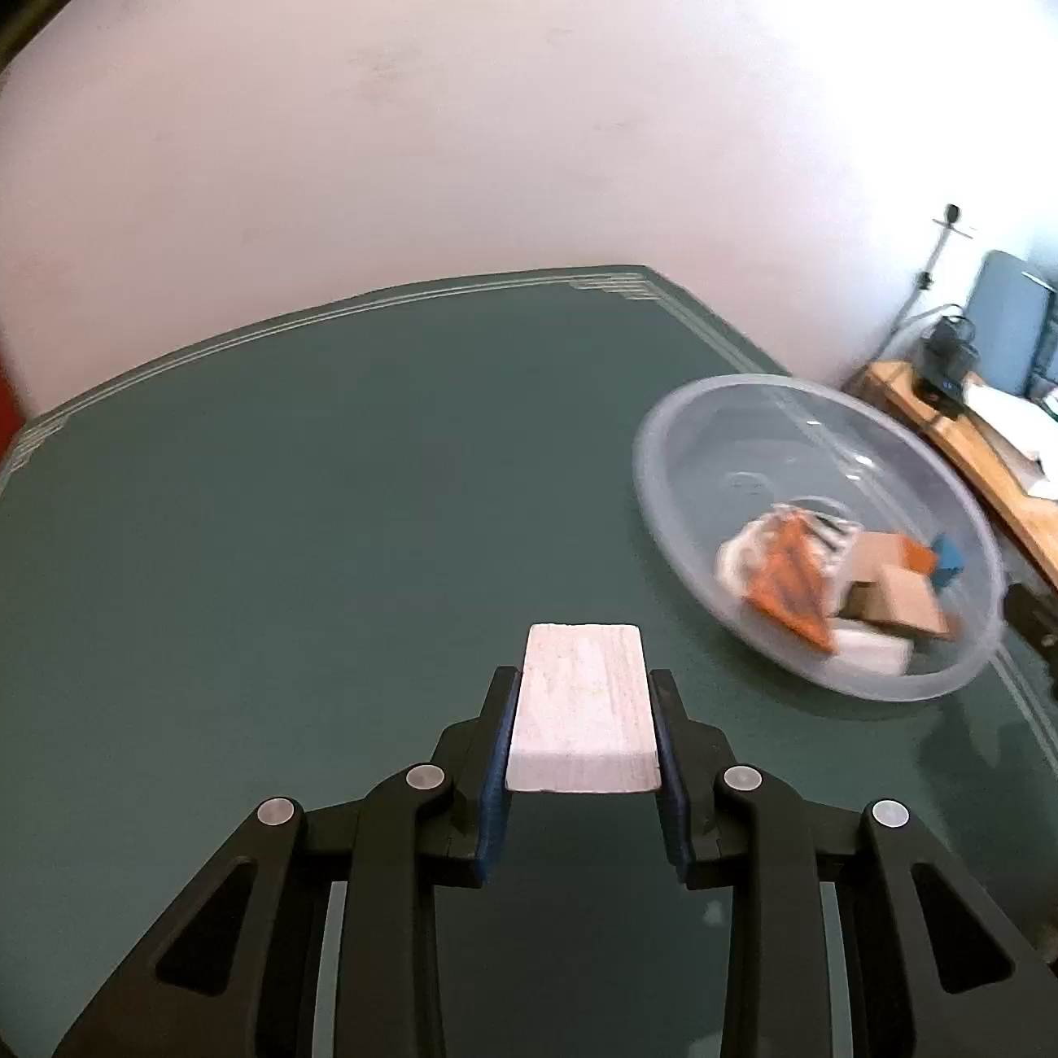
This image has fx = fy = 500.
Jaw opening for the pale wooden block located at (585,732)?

Looks like 1 in.

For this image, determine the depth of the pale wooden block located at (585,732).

About 4 in.

